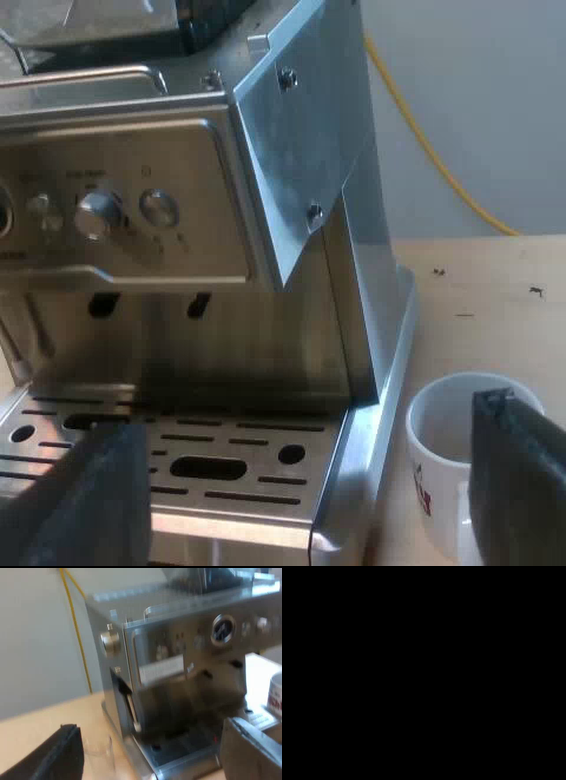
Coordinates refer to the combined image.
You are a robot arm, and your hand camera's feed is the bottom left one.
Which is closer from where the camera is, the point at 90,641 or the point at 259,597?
the point at 259,597

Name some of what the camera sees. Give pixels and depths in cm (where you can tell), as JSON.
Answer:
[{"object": "clear glass", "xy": [99, 753]}, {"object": "pale wall", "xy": [35, 634], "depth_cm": 102.6}, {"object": "machine", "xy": [176, 656], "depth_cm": 38.6}]

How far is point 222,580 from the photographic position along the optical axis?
0.440m

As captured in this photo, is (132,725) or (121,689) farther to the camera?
(132,725)

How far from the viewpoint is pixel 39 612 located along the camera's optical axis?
1001 mm

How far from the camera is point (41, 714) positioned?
0.761m

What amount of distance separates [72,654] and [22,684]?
8.89 inches

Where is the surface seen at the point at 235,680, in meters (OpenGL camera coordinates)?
(0.208, 0.000, -0.611)

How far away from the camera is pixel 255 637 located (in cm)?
43.3

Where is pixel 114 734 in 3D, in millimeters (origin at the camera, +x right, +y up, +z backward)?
(-71, -126, -632)

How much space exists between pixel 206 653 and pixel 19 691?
90.6 cm

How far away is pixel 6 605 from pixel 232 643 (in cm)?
83.7

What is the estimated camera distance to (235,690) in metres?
0.624

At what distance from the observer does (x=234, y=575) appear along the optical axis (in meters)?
0.446

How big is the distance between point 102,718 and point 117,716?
187 mm

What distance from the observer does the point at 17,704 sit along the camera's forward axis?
1.097 meters

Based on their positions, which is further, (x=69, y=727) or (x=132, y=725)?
(x=132, y=725)

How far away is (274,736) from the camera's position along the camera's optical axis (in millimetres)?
533
